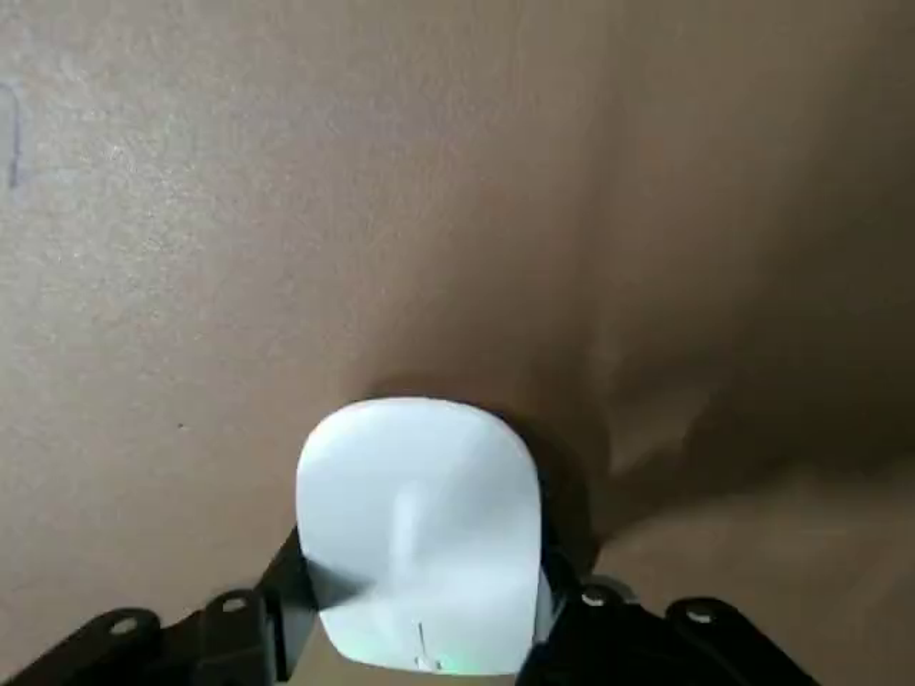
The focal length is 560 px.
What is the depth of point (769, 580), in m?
0.15
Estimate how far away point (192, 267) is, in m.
0.11
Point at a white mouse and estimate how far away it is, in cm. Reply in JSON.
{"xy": [418, 492], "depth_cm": 12.7}
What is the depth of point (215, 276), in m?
0.11
